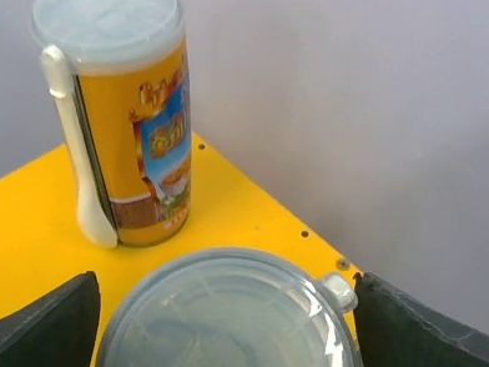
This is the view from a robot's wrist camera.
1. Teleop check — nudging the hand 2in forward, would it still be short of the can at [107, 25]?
yep
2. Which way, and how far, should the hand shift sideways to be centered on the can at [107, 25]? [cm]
left by 4.8
